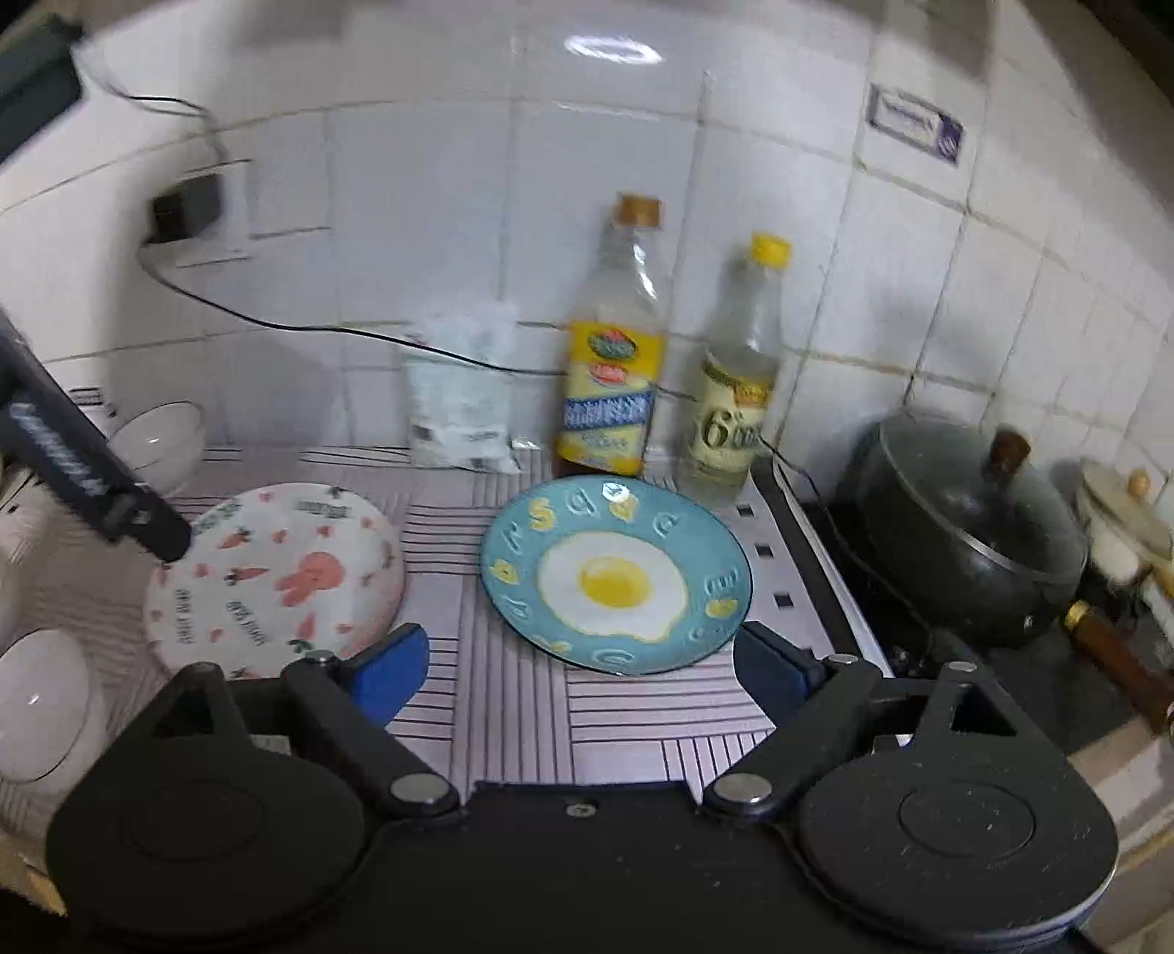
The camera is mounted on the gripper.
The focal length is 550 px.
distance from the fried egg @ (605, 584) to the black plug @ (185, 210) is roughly 446mm
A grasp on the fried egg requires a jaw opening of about 114mm.
